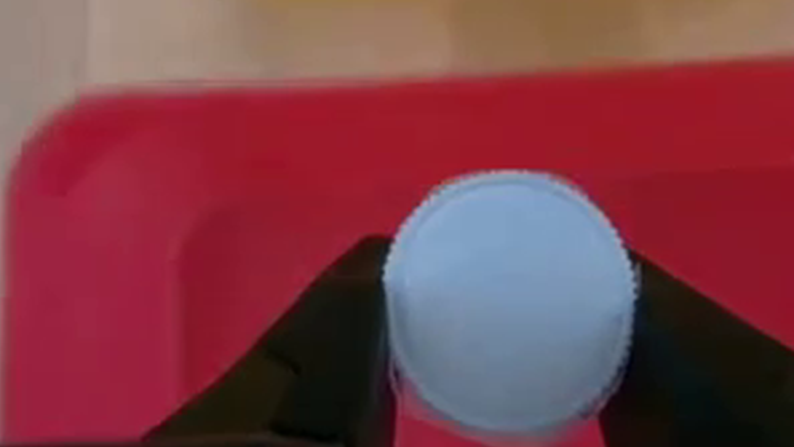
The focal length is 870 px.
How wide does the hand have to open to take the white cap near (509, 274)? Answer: Around 2.5 centimetres.
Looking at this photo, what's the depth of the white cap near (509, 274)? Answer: Around 8.8 centimetres.
